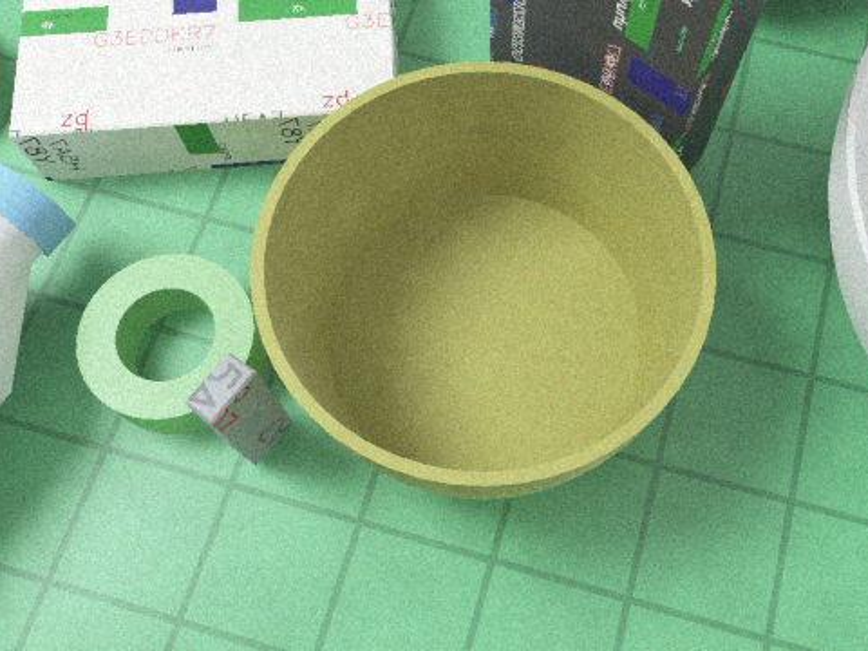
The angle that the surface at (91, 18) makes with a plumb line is 90 deg.
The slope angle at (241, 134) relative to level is 90 deg.
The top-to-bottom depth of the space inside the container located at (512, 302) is 6.1 cm.
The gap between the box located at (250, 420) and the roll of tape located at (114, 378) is 0.7 cm.
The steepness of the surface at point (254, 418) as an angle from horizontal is 90 deg.
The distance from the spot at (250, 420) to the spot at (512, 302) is 9.8 cm.
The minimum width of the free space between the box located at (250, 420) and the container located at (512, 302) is 0.6 cm.
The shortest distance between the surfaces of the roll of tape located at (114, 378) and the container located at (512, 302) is 1.4 cm.
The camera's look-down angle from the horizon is 69 deg.
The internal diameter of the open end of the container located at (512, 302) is 12.2 cm.
